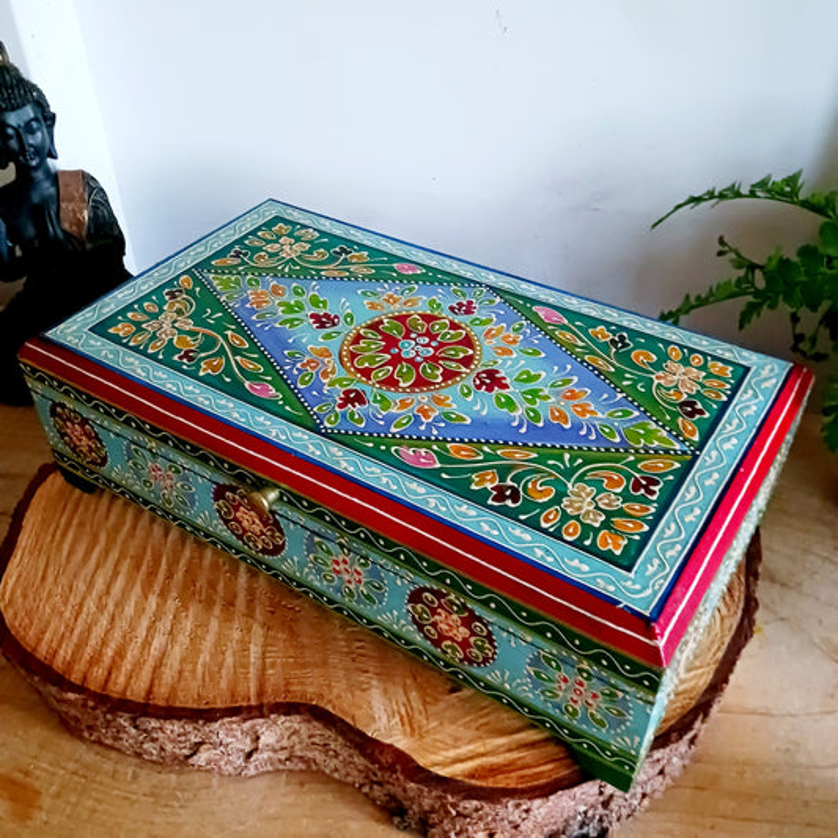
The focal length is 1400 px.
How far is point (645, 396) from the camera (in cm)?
50.5
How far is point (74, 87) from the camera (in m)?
0.656
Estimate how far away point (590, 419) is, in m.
0.496
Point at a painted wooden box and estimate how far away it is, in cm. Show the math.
Location: (436, 453)
Endpoints: (58, 327), (738, 560)
Apparent span = sqrt((738 - 58)^2 + (560 - 327)^2) = 719 px
Physical span: about 25.5 cm
Distance from the camera = focal length * physical span / apparent span = 1400 * 25.5 / 719 = 49.7 cm
